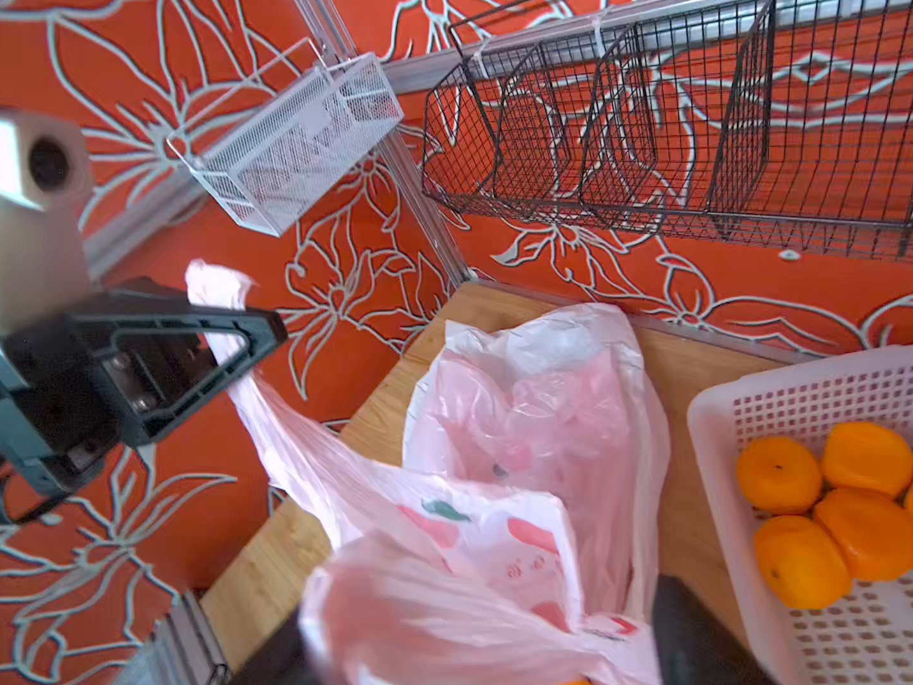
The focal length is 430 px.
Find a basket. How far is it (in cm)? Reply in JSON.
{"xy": [280, 159], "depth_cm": 51.6}
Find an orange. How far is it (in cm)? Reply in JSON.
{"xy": [876, 534], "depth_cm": 37.1}
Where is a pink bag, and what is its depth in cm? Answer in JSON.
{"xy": [514, 427], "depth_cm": 60.8}
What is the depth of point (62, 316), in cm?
19.4
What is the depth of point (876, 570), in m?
0.36
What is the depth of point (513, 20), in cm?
48.4
